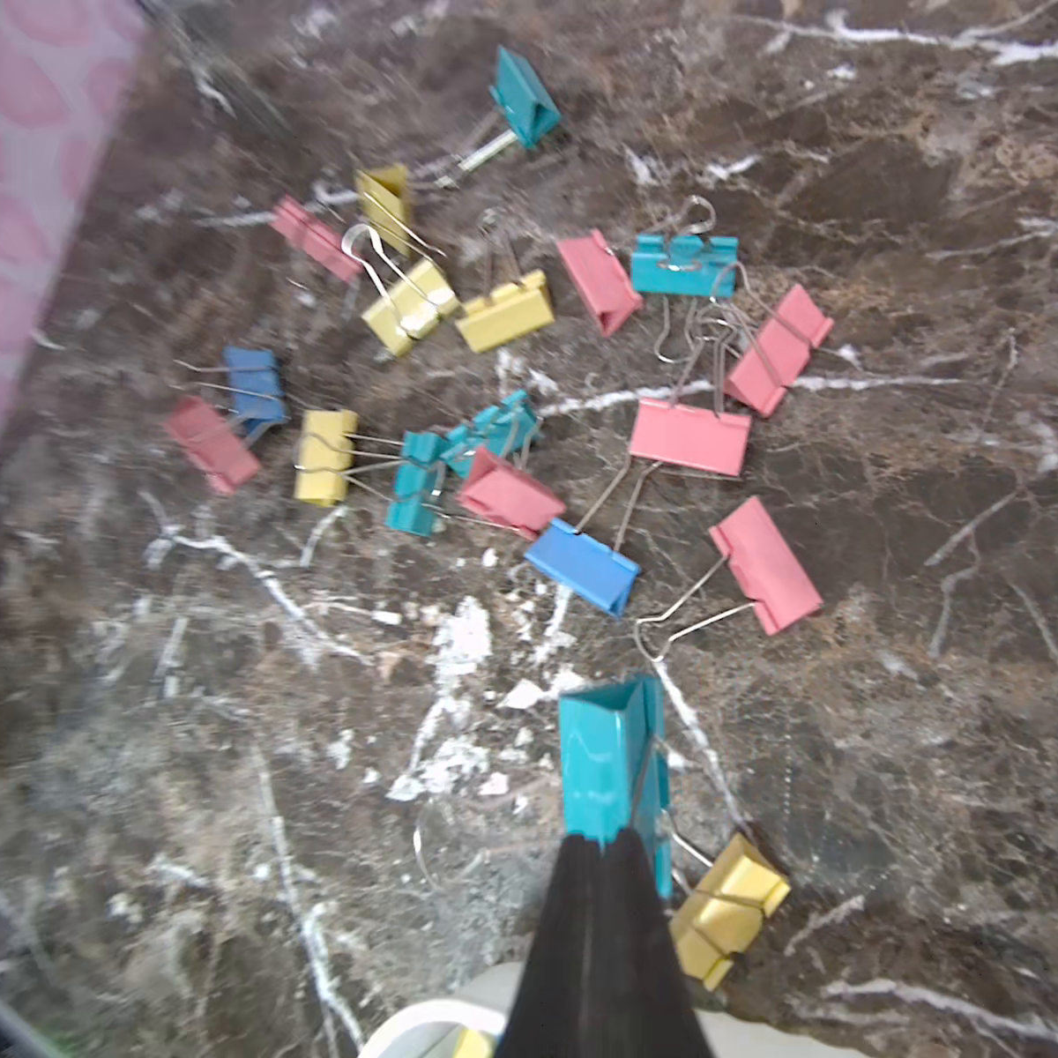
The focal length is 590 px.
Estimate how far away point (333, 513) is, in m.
0.35
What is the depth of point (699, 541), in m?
0.28
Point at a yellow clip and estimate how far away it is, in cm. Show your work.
Position in the image: (729, 907)
Endpoints: (694, 888), (757, 937)
Size in pixels = √((757 − 694)² + (937 − 888)²) = 80 px
True size ≈ 3.0 cm
Depth = focal length × true size ÷ size in pixels = 590 × 3.0 ÷ 80 = 22.1 cm
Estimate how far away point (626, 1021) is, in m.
0.06
